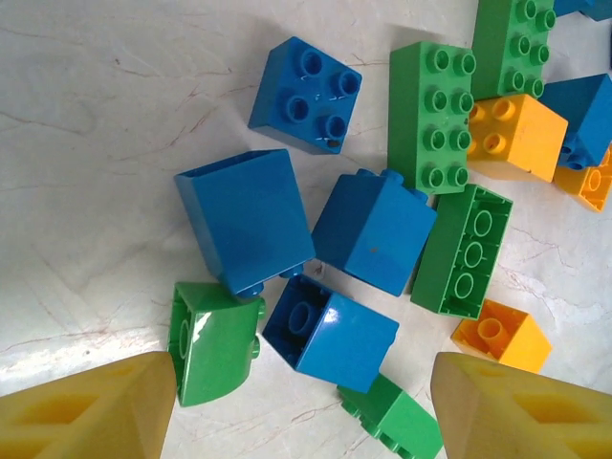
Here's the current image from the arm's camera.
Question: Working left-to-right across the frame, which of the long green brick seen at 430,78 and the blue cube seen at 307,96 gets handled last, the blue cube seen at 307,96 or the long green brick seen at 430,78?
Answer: the long green brick

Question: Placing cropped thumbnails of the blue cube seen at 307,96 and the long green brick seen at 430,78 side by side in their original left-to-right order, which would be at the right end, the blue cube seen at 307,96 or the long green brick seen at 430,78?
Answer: the long green brick

